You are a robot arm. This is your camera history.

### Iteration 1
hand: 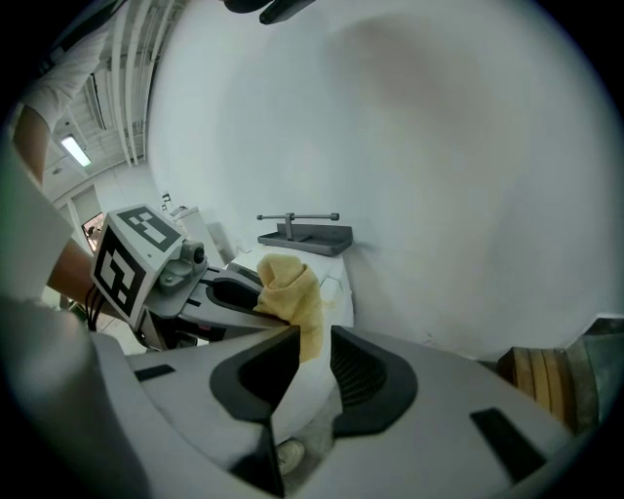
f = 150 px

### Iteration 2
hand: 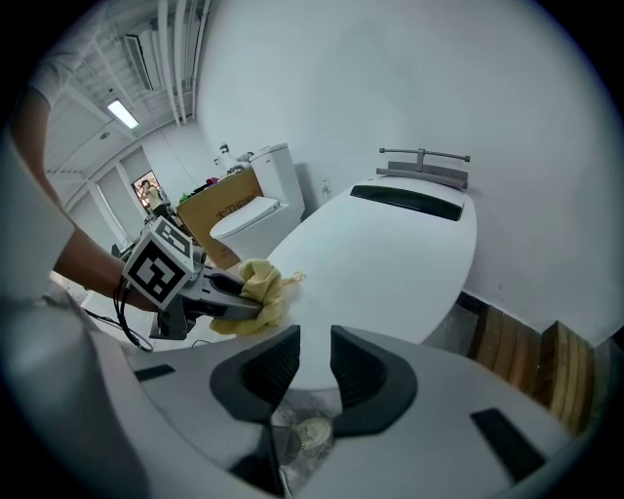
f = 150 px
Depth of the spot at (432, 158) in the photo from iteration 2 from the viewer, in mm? 364
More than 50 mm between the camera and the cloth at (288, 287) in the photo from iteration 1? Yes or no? yes
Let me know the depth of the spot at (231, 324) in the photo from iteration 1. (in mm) 111
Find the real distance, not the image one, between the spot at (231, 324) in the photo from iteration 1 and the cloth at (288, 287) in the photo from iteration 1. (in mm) 60
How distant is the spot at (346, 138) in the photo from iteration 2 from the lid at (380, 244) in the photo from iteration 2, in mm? 570
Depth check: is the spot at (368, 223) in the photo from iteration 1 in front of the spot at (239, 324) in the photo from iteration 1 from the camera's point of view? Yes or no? no
